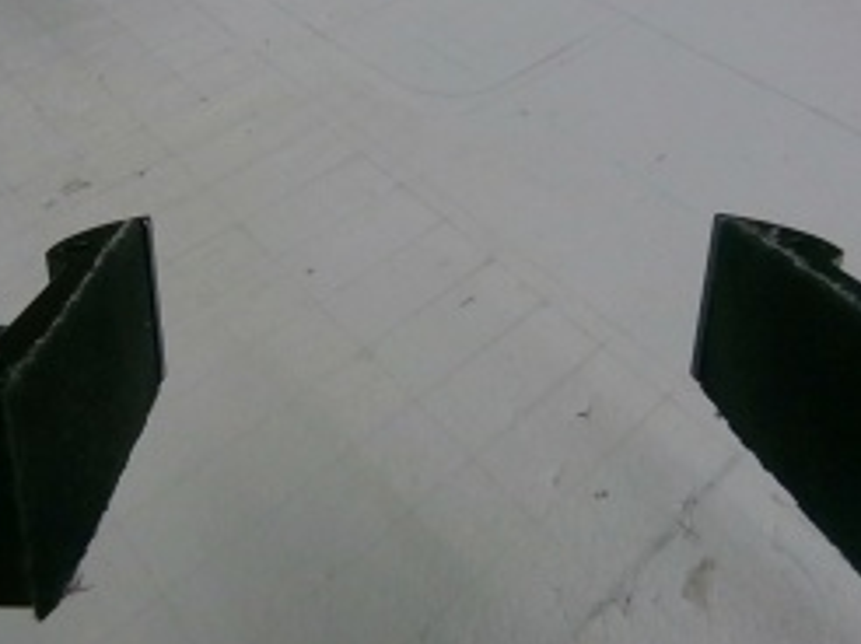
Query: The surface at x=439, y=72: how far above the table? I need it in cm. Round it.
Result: 0
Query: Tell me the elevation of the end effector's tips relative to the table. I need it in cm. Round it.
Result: 8
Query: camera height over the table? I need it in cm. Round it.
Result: 16
